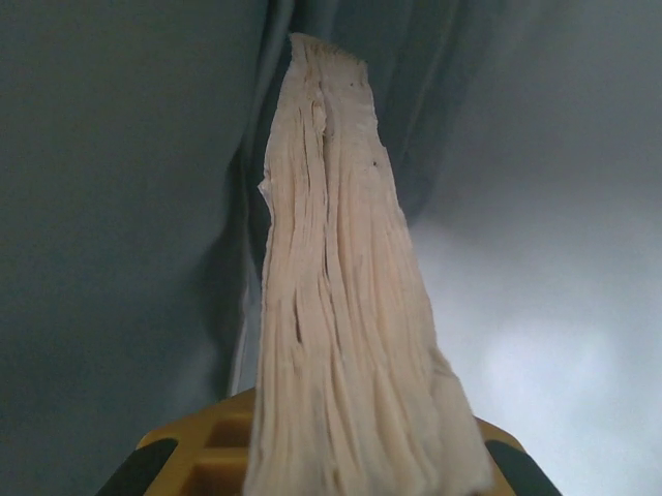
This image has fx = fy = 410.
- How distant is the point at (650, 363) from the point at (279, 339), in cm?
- roughly 18.4 cm
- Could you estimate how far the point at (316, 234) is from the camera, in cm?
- roughly 7.3 cm
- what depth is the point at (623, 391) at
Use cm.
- roughly 18.2 cm
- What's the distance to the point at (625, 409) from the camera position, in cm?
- roughly 18.2 cm
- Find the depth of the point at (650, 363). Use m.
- roughly 0.172 m
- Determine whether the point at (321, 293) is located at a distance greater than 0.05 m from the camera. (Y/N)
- Y
